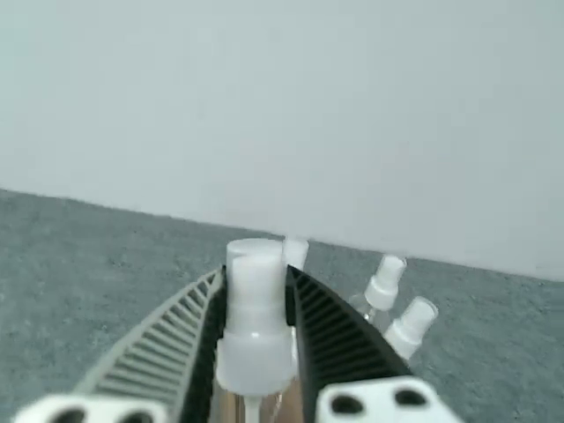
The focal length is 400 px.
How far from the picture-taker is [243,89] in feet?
1.398

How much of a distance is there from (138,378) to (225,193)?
41.7 cm

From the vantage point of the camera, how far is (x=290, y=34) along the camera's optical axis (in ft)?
1.302

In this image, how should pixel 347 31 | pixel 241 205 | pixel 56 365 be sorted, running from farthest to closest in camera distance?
1. pixel 241 205
2. pixel 347 31
3. pixel 56 365

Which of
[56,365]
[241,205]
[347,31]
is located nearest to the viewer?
[56,365]

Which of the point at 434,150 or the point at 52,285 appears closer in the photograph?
the point at 52,285

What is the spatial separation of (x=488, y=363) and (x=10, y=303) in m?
0.433

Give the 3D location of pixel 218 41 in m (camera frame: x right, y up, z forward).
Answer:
(-0.064, 0.174, 0.401)

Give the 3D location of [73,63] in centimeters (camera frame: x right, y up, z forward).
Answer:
(-21.5, 15.7, 41.3)

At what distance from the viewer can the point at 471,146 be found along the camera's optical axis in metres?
0.460

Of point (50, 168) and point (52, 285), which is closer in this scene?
point (52, 285)

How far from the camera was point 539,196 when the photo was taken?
0.494m

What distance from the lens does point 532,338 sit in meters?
0.434

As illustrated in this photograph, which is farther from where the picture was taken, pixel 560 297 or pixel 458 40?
pixel 560 297

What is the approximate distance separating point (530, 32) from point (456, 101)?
0.091 m

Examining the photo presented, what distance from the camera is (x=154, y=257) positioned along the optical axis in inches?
15.93

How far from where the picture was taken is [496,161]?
469 mm

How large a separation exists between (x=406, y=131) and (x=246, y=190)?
200 millimetres

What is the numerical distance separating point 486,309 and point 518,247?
13.8 cm

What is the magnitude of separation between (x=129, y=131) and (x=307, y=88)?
206 millimetres

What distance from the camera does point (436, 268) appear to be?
1.590 feet

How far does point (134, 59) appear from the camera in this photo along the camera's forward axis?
1.346 feet

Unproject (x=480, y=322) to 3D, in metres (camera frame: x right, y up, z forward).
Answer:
(0.215, -0.117, 0.430)
